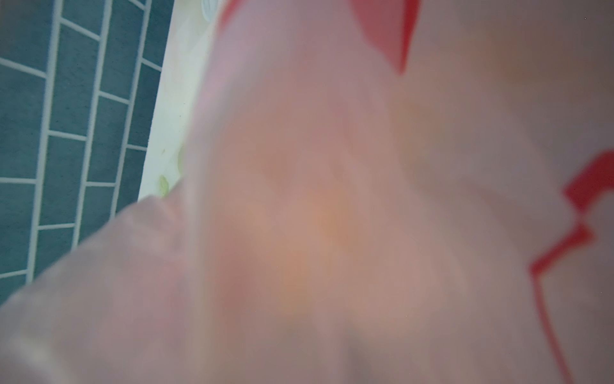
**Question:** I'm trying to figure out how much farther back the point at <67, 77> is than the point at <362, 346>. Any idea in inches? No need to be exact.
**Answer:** 4 inches

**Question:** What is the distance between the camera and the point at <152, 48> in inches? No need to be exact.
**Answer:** 13 inches

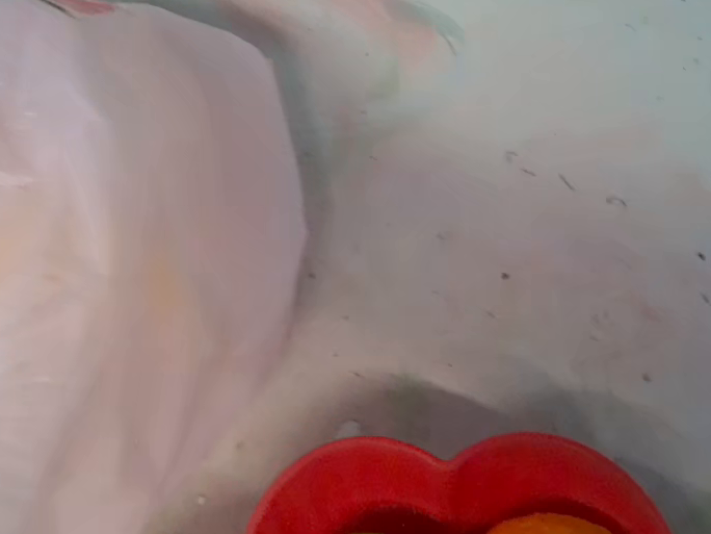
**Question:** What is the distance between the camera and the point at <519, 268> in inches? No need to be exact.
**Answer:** 15 inches

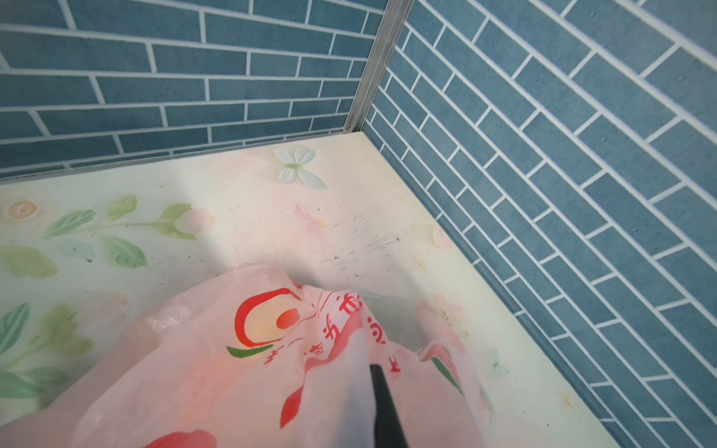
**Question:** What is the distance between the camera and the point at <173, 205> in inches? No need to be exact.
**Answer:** 14 inches

